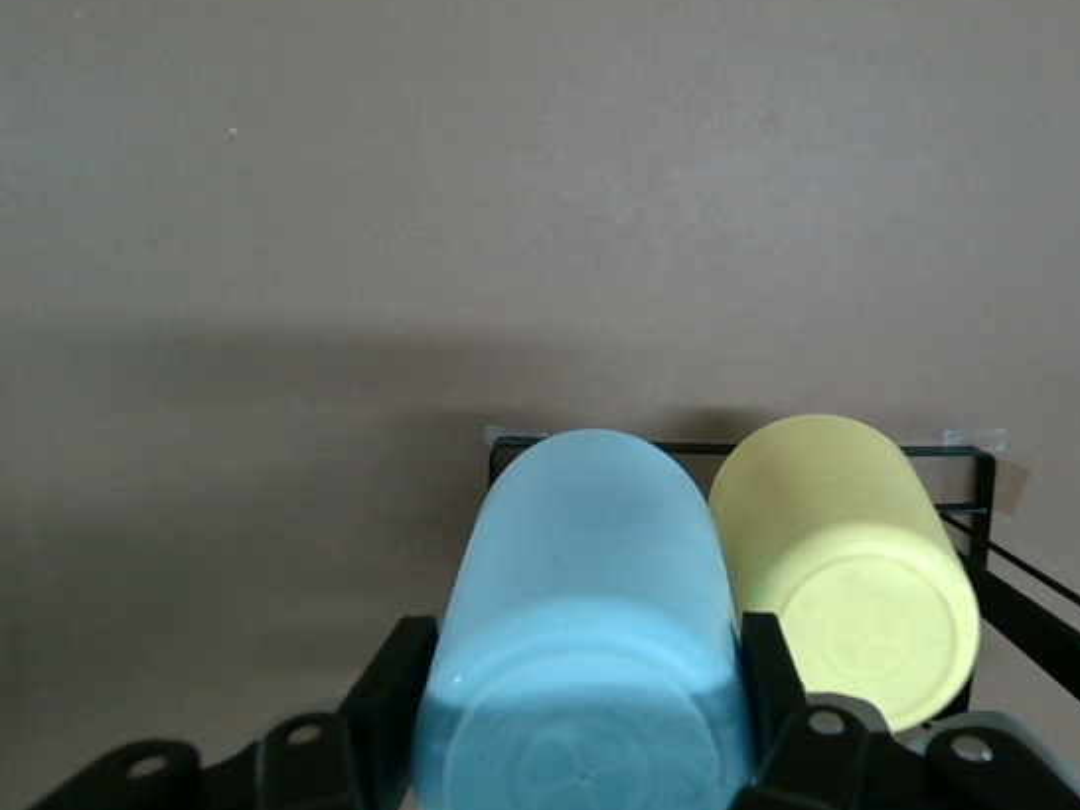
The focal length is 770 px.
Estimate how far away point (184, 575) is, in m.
0.323
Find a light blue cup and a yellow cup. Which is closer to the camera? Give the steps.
Light blue cup: at (585, 704), depth ≈ 11.8 cm
Yellow cup: at (836, 546), depth ≈ 18.4 cm
Compare the depths: 11.8 < 18.4
Closer to the camera: light blue cup
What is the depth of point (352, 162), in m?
0.309
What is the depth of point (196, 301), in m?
0.309
